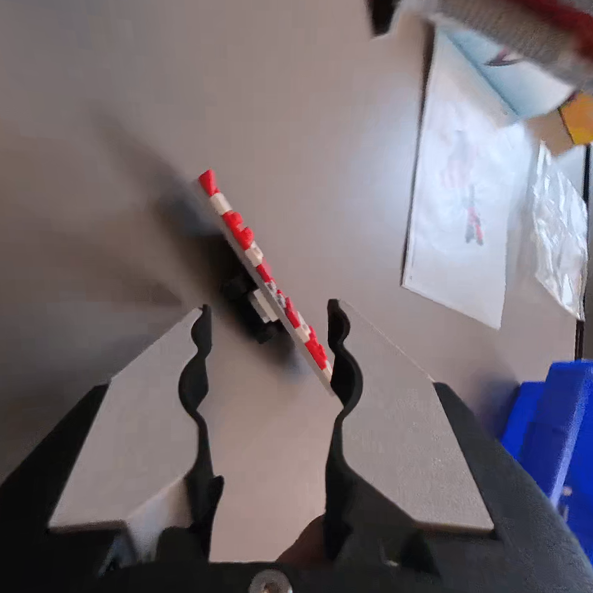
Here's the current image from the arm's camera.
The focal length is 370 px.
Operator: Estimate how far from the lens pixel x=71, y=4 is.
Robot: 14.6 cm
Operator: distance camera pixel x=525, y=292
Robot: 35.3 cm
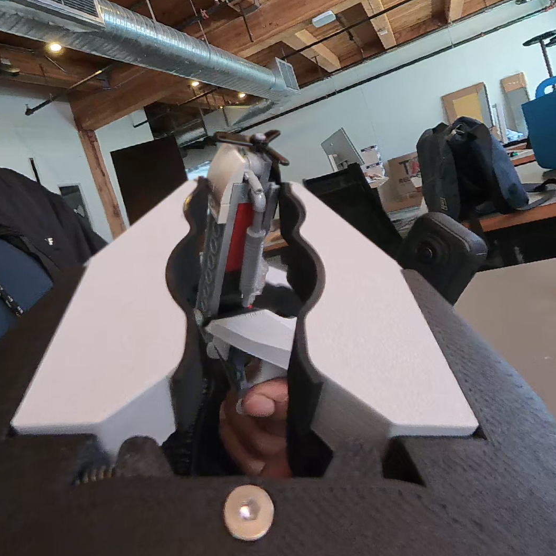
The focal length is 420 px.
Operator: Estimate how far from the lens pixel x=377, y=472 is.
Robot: 6.4 cm
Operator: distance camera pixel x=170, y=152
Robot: 253.6 cm
